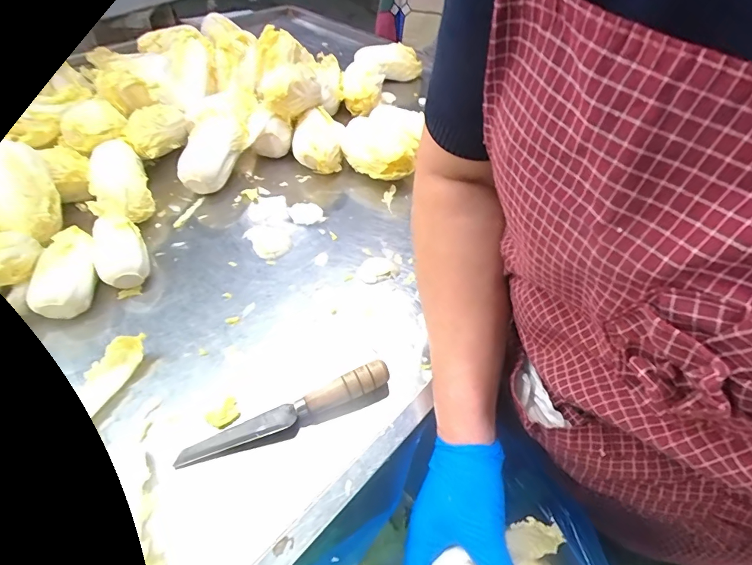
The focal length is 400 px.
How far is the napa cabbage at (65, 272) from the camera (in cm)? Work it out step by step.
Opposite edges: (71, 226), (70, 319)
Physical size ≈ 10.6 cm
Size in pixels = √((71 - 70)² + (319 - 226)²) = 93 px
Distance from the camera = focal length × physical size / size in pixels = 400 × 10.6 / 93 = 45.6 cm
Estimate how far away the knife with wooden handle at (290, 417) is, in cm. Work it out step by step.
Opposite edges: (173, 467), (388, 369)
Physical size ≈ 21.9 cm
Size in pixels = √((388 - 173)² + (467 - 369)²) = 236 px
Distance from the camera = focal length × physical size / size in pixels = 400 × 21.9 / 236 = 37.1 cm
